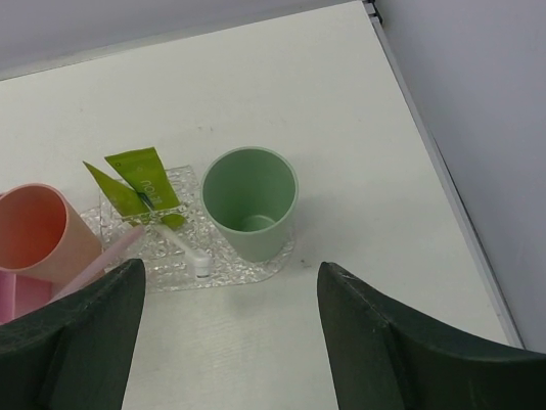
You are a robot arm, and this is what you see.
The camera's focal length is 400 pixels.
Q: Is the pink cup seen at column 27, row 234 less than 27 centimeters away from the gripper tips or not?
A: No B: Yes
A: A
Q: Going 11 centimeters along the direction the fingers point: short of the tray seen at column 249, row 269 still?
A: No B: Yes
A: B
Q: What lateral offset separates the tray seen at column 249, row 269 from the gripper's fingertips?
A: right by 2 centimeters
